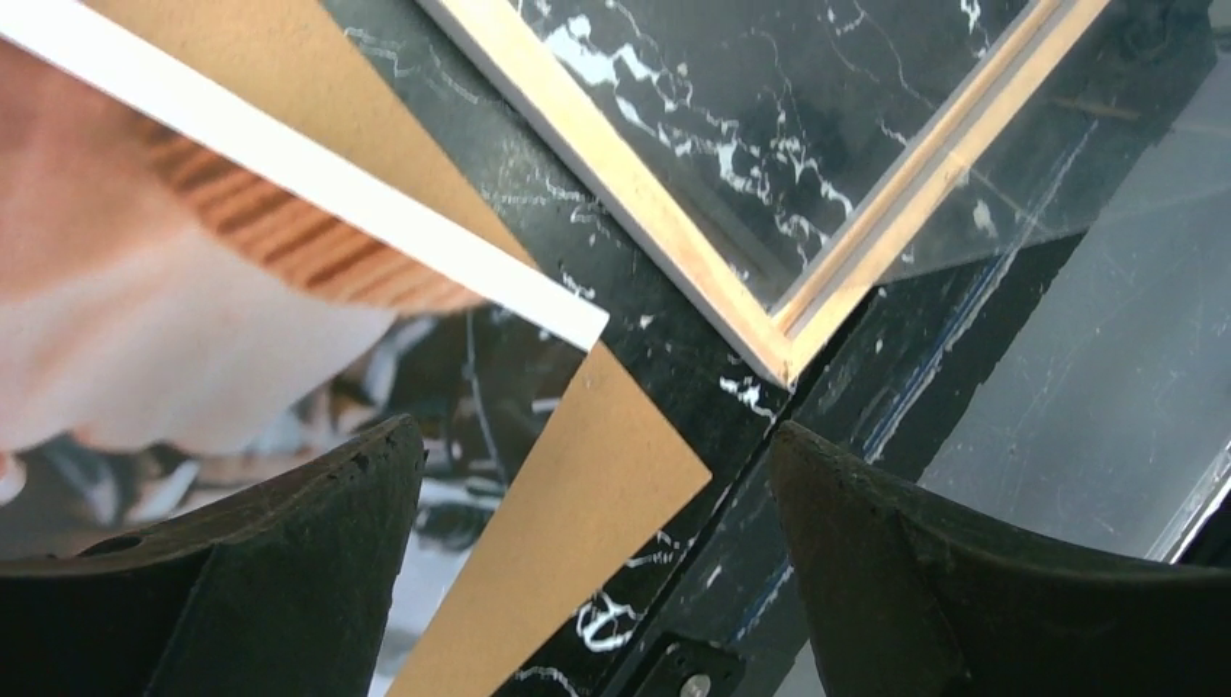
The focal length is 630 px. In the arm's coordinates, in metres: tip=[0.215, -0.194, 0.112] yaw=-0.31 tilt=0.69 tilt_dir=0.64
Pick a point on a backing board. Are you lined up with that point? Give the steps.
Backing board: pixel (550, 536)
Spot straight below the gripper: (485, 326)
Error right in the picture ≈ 0.024 m
Error up in the picture ≈ -0.097 m
Picture right, in the arm's axes = (cos(yaw), sin(yaw)) = (cos(-0.31), sin(-0.31)) = (0.952, -0.305)
Picture up, in the arm's axes = (-sin(yaw), cos(yaw)) = (0.305, 0.952)
Move = error right × picture right + error up × picture up = 0.024 × (0.952, -0.305) + (-0.097) × (0.305, 0.952) = (-0.007, -0.100) m
Goal = tip + move = (0.215, -0.194) + (-0.007, -0.100) = (0.208, -0.294) m
Length of the move = √((-0.007)² + (-0.100)²) = 0.100 m
Lined up (within 0.02 m)? 0.100 ≥ 0.02, so no
